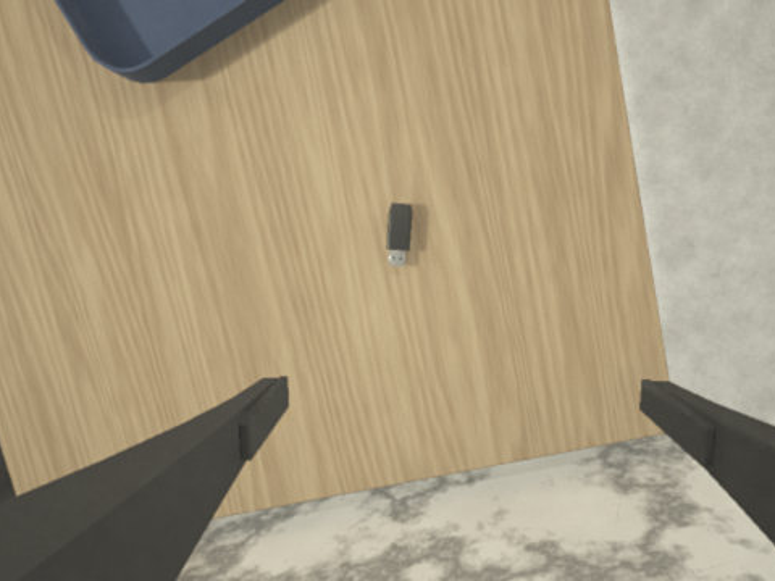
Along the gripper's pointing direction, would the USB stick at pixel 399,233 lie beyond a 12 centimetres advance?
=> yes
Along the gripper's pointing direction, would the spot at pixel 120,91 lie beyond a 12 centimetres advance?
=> yes
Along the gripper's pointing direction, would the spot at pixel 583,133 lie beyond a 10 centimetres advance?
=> yes
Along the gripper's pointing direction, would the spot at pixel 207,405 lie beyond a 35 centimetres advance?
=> no
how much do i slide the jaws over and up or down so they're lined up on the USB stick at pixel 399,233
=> 2.8 centimetres to the left, then 3.1 centimetres up
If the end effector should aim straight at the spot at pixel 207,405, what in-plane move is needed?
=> 18.5 centimetres to the left, then 10.9 centimetres down
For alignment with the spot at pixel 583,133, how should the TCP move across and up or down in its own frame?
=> 10.9 centimetres to the right, then 10.5 centimetres up
